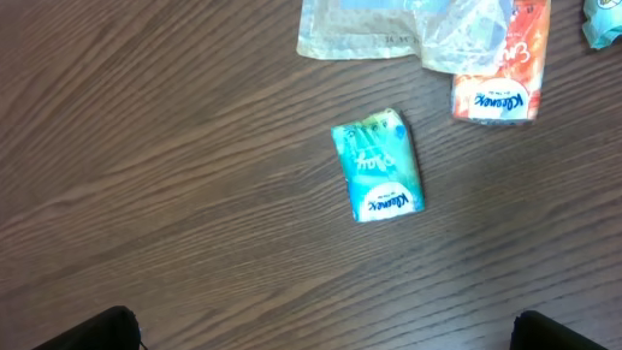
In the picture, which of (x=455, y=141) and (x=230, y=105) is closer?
(x=455, y=141)

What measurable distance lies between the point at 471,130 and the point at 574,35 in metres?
0.087

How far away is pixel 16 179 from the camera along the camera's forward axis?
17.09 inches

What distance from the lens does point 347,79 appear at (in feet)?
0.989

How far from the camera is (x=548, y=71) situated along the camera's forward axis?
0.838 ft

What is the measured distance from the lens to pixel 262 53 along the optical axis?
32.2 cm

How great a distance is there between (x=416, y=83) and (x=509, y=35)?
0.222 feet

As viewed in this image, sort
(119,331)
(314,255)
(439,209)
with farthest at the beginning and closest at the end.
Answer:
(314,255), (439,209), (119,331)

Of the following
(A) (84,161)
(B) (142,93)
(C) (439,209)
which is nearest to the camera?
(C) (439,209)

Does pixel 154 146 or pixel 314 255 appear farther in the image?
pixel 154 146

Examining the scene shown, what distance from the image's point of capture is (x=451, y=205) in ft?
0.940

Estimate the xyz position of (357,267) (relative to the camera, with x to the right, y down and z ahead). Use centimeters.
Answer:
(3.9, 7.6, 31.7)

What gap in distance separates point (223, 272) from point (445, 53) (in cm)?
26.3

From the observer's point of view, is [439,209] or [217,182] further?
[217,182]

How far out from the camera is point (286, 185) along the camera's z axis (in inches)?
12.95

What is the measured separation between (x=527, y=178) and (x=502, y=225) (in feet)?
0.124

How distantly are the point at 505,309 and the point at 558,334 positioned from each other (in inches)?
9.43

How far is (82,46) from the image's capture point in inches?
15.02

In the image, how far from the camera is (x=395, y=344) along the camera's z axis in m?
0.315

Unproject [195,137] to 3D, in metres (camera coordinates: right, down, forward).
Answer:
(-0.102, -0.033, 0.353)

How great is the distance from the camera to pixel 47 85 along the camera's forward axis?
0.402m

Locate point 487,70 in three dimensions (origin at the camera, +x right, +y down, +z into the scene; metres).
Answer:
(0.113, -0.067, 0.245)

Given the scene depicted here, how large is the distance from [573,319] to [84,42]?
0.477 metres
